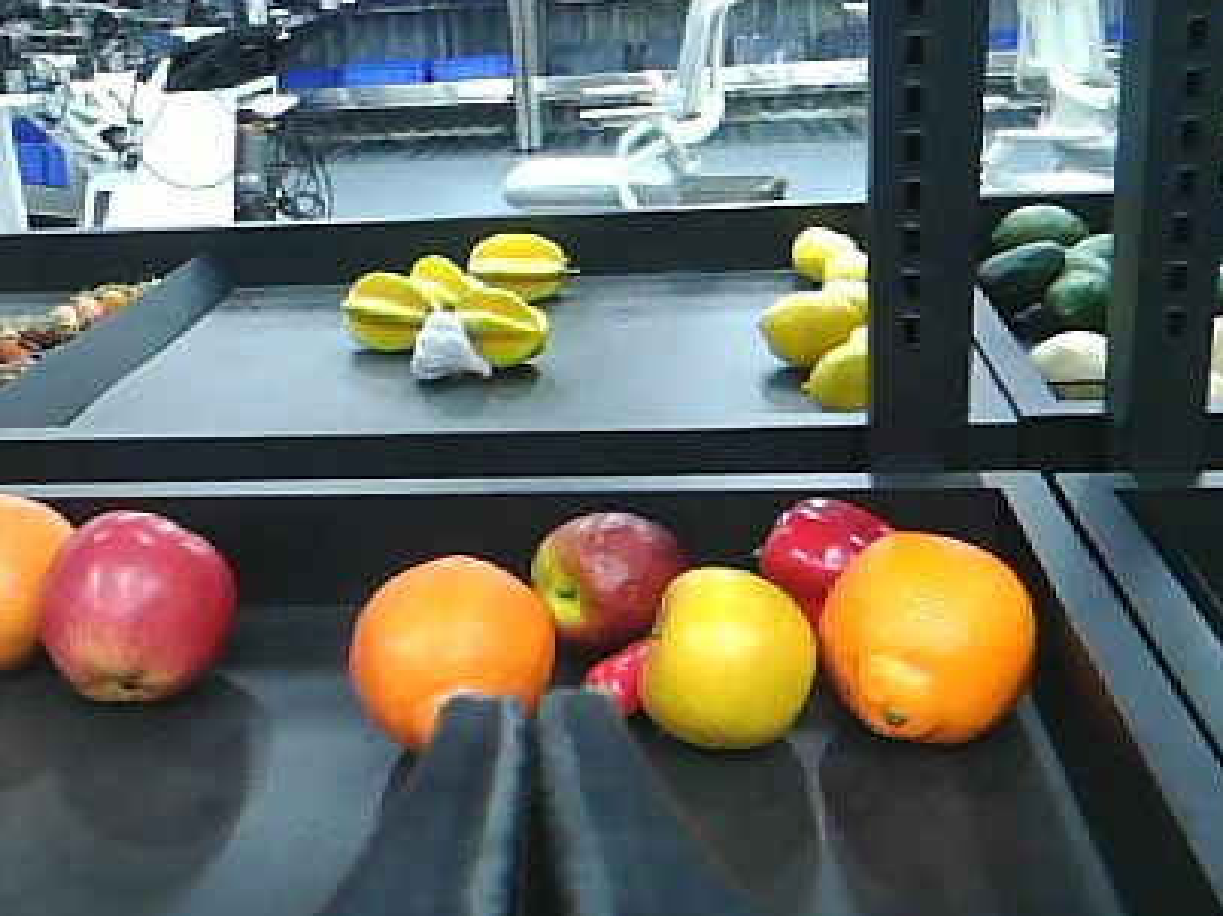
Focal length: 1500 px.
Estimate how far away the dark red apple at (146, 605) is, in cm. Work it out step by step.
True size ≈ 9.2 cm
Endpoints: (44, 605), (235, 605)
Apparent size = 235 − 44 = 191 px
Depth = focal length × true size / apparent size = 1500 × 9.2 / 191 = 72.3 cm
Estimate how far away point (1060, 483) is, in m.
0.796
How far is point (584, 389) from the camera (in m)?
1.225
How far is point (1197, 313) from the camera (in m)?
0.779
